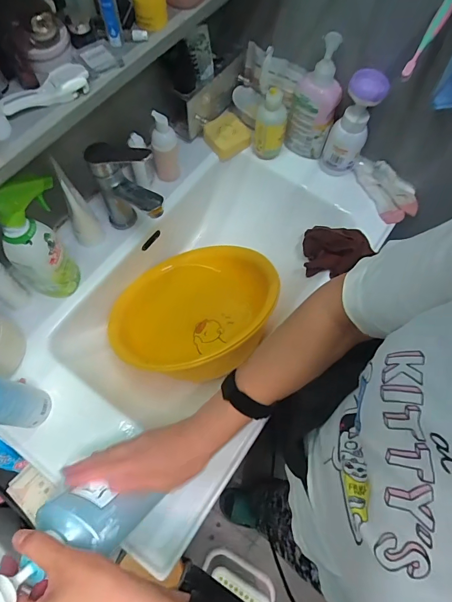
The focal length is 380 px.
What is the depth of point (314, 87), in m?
0.677
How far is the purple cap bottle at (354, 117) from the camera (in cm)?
70.5
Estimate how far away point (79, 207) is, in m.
0.610
